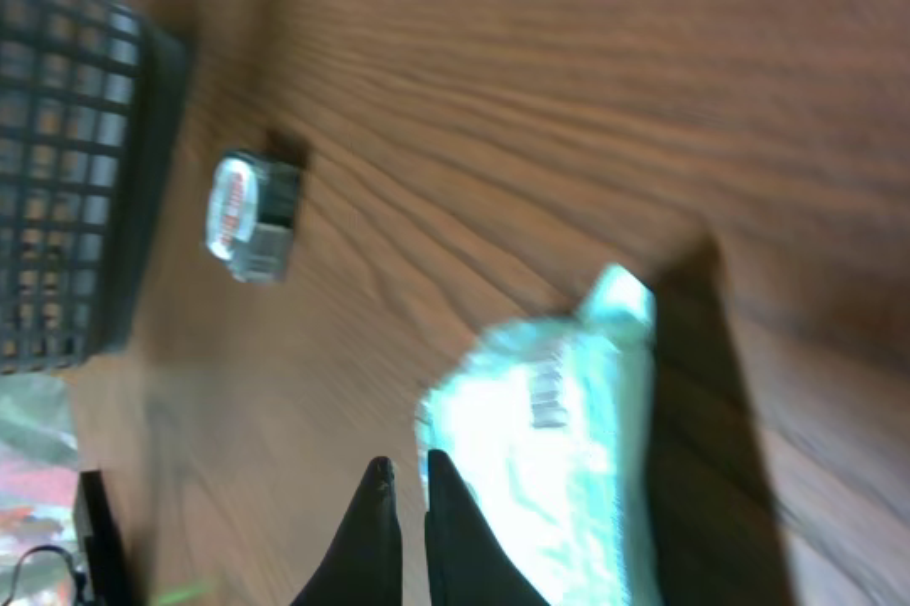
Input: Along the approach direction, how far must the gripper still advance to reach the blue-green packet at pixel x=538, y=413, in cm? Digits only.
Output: 3.6
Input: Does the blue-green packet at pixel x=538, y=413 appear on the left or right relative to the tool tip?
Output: right
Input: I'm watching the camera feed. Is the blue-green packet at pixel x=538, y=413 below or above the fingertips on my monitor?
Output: above
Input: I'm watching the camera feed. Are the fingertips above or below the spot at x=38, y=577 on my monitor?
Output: above
